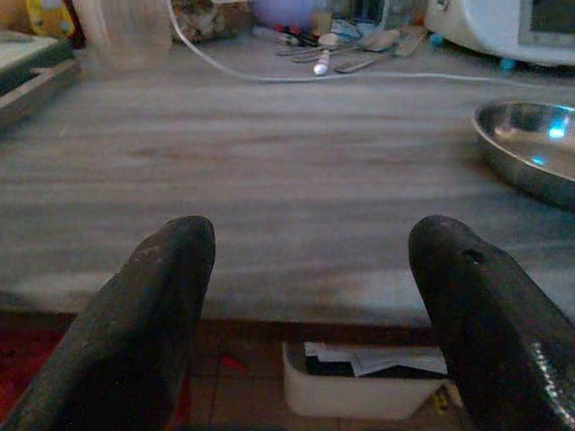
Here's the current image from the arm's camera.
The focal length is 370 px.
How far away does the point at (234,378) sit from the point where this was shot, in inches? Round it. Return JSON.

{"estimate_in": 33}

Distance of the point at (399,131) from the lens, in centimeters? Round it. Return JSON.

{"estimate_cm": 29}

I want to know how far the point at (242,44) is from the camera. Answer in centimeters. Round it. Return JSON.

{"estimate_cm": 47}

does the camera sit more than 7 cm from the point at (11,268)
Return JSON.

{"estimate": true}

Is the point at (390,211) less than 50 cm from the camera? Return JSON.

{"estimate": true}

